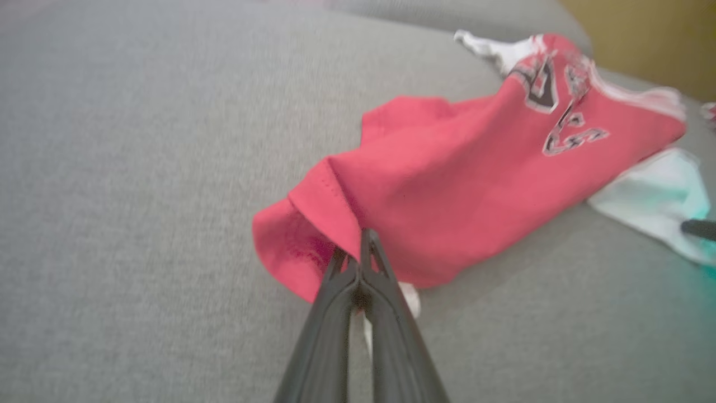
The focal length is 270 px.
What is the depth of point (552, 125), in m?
0.212
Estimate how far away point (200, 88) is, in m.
0.199
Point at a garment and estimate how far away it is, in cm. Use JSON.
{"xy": [463, 171], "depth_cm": 16.2}
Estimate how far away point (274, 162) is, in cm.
17.3
